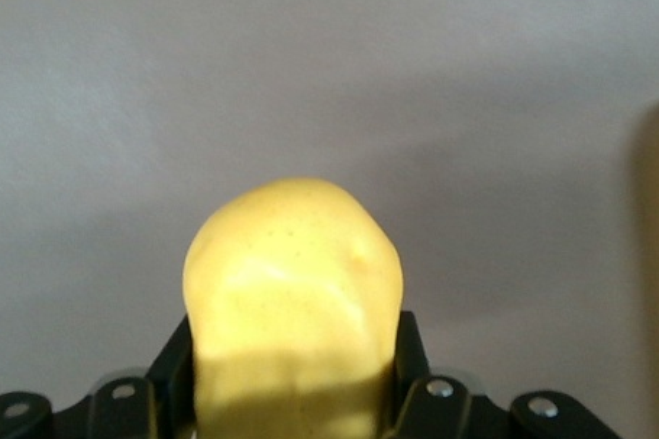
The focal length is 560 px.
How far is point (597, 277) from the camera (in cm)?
30.0
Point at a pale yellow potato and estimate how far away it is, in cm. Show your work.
Pixel: (293, 287)
Endpoints: (193, 336), (394, 336)
Size in pixels = 394 - 193 = 201 px
Physical size ~ 4.6 cm
Depth = focal length * physical size / size in pixels = 560 * 4.6 / 201 = 12.8 cm
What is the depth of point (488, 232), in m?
0.295
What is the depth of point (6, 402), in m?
0.107
